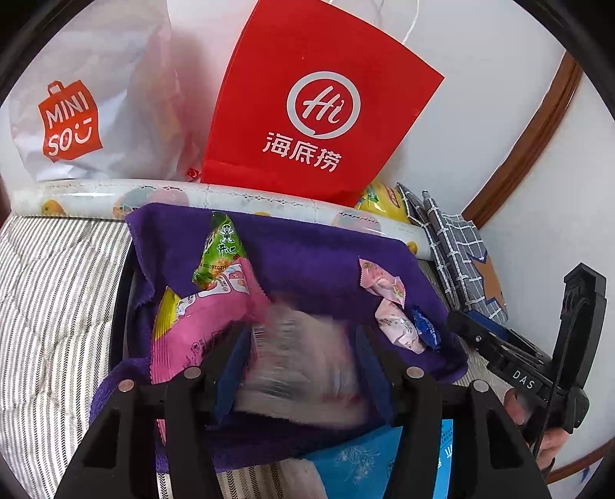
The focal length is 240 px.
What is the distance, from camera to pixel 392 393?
6.8 centimetres

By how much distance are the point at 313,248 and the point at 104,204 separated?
234 mm

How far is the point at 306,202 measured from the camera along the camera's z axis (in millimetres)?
267

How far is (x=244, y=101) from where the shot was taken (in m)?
0.196

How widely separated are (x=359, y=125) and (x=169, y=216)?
0.229m

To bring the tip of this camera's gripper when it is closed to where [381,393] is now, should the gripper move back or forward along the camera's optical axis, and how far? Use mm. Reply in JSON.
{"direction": "back", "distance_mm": 56}

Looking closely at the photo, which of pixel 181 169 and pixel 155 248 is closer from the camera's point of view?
pixel 155 248

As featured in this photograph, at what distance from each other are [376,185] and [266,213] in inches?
9.60

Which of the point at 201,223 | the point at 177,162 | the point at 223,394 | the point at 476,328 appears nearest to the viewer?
the point at 223,394

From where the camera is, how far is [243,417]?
0.123 m

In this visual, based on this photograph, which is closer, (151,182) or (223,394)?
(223,394)

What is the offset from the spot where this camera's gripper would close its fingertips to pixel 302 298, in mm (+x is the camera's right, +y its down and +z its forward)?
(-1, -4, 94)

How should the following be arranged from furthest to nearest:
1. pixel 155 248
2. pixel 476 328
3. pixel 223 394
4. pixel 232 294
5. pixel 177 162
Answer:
pixel 177 162, pixel 155 248, pixel 476 328, pixel 232 294, pixel 223 394

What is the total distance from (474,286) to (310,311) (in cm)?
36.0

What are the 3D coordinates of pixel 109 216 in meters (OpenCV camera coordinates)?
(-0.198, -0.051, 0.177)

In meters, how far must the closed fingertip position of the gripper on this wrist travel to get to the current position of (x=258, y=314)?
0.026

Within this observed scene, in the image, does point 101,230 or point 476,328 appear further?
point 101,230

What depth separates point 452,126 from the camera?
0.351 m

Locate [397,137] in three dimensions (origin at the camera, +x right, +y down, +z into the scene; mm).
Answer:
(120, -164, 251)

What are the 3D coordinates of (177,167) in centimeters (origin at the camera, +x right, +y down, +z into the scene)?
(-15.5, -12.2, 24.2)

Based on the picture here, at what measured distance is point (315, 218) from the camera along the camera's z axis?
264mm

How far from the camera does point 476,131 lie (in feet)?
1.178

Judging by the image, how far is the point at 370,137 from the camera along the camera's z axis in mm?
250

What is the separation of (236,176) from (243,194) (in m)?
0.053

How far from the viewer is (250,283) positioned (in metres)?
0.151

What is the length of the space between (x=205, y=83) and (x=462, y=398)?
39.7 cm

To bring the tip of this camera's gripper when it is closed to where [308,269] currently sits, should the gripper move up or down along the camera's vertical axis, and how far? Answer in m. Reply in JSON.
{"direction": "up", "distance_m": 0.032}
